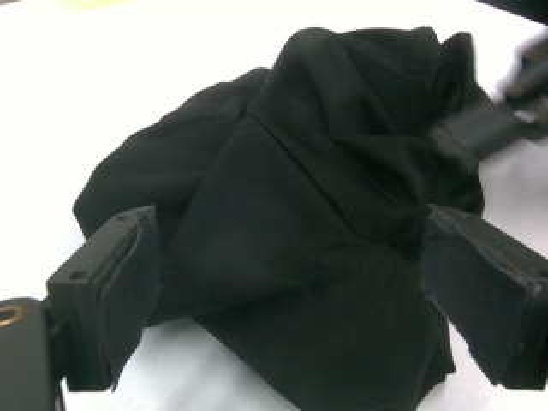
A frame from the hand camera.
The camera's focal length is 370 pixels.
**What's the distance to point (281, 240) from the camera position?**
0.162 m

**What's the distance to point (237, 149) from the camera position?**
0.179 m

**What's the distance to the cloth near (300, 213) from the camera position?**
0.169 m

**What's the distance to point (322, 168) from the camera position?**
0.183 m

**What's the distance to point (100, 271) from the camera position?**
0.066 m

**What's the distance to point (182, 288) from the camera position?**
0.143 m

